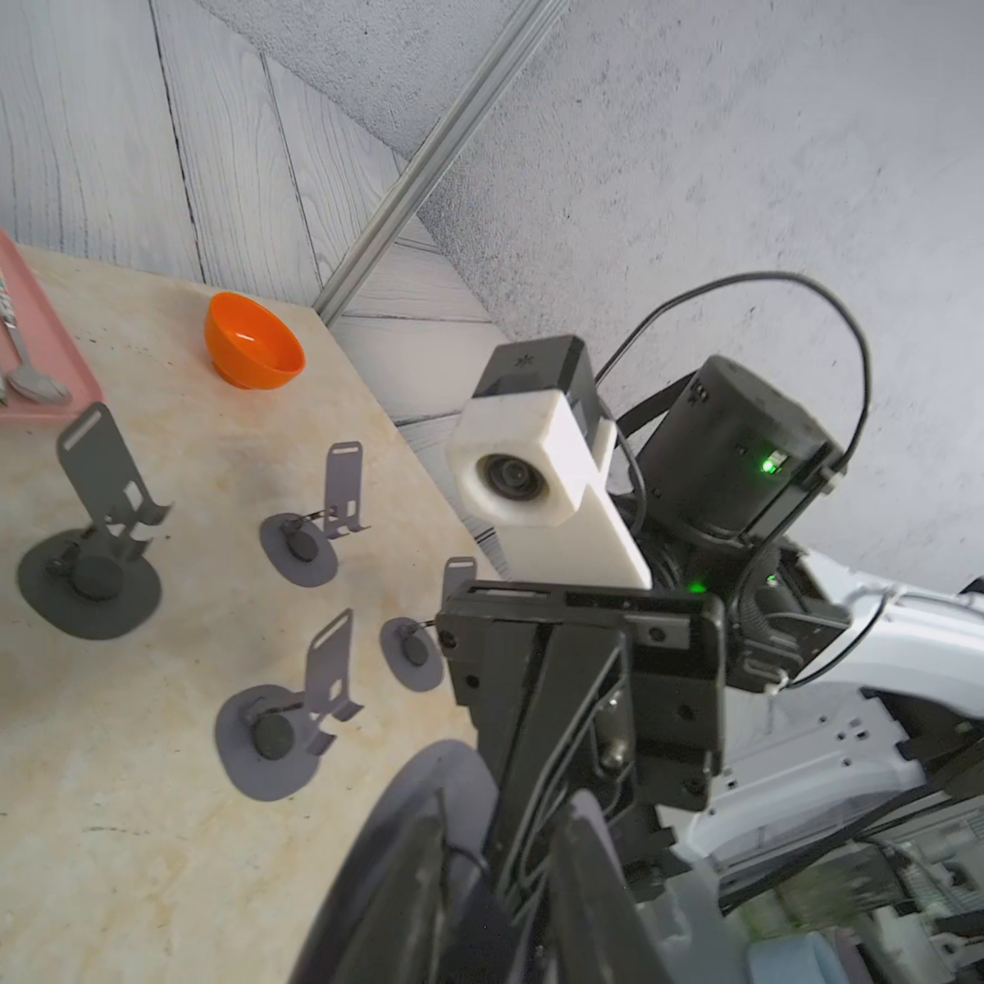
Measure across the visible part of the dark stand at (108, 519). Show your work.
Real span ≈ 12.0 cm
Opposite edges: (73, 635), (129, 452)
Span in the image = √((129 - 73)² + (635 - 452)²) = 191 px
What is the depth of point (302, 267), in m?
0.80
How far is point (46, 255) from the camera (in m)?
0.53
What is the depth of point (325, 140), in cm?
66.3
